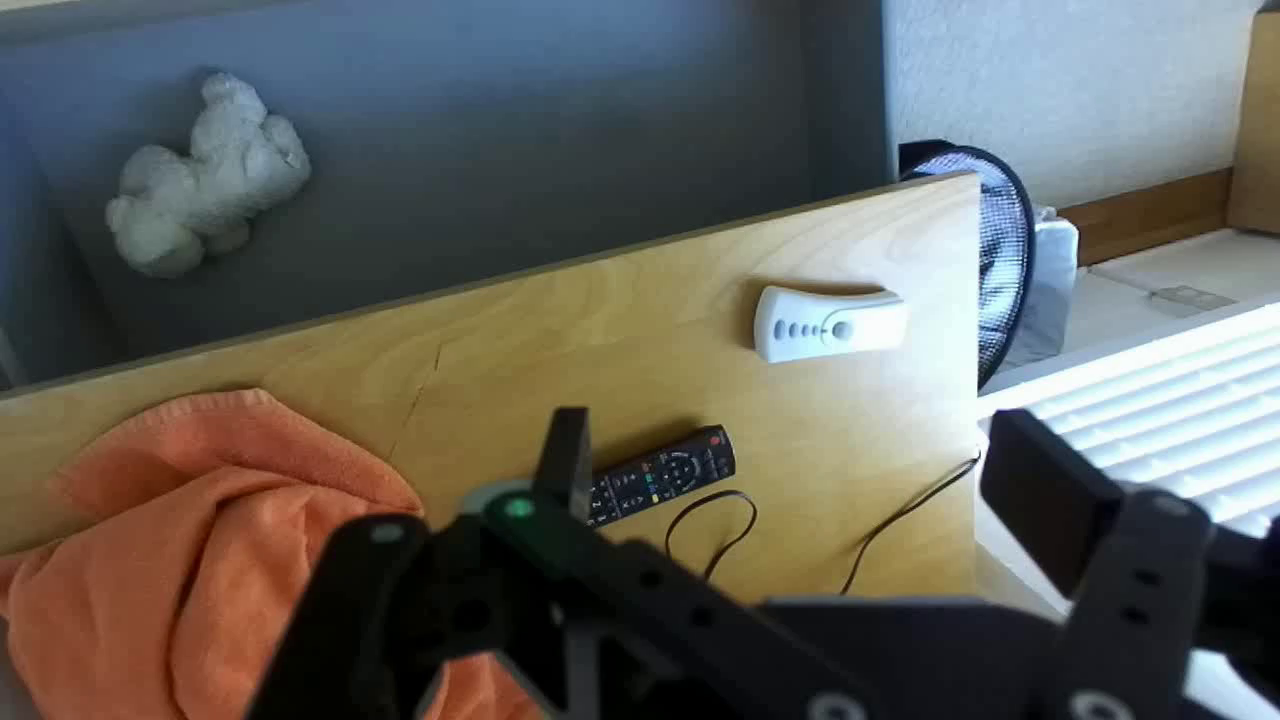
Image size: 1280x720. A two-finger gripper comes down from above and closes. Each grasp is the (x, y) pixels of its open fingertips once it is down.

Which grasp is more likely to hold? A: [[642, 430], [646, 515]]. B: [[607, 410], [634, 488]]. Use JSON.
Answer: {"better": "A", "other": "finger_hits_object"}

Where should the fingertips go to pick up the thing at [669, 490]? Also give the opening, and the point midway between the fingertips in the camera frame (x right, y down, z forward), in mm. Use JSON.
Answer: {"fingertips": [[640, 433], [657, 511]], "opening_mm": 80, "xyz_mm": [3, 95, 629]}

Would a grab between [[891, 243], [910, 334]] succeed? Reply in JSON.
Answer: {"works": false, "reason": "slips"}

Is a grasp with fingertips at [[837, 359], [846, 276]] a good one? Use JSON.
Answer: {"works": true}

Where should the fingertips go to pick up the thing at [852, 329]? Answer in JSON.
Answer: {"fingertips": [[820, 361], [829, 276]]}

